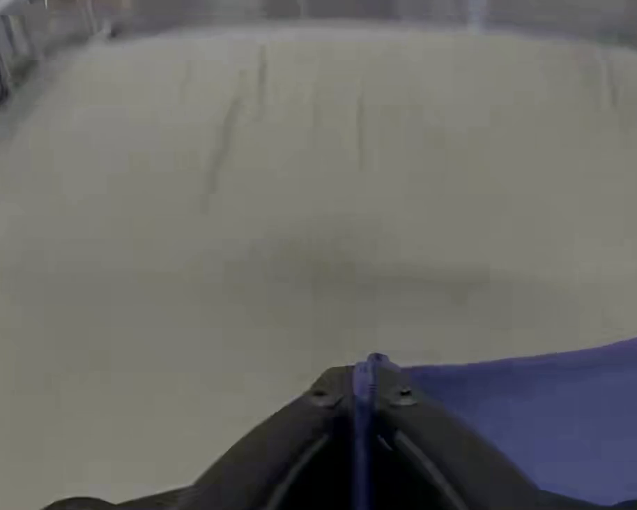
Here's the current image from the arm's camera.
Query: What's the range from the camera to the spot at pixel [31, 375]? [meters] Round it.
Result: I'd estimate 0.42 m.
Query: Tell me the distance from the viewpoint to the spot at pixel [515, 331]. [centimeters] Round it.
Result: I'd say 43 cm.
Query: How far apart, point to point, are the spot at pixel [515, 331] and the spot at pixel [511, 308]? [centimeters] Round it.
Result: About 3 cm.
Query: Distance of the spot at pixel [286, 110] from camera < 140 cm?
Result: Yes
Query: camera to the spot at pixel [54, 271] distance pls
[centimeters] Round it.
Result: 51 cm or so.
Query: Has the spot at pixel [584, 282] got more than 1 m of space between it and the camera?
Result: No
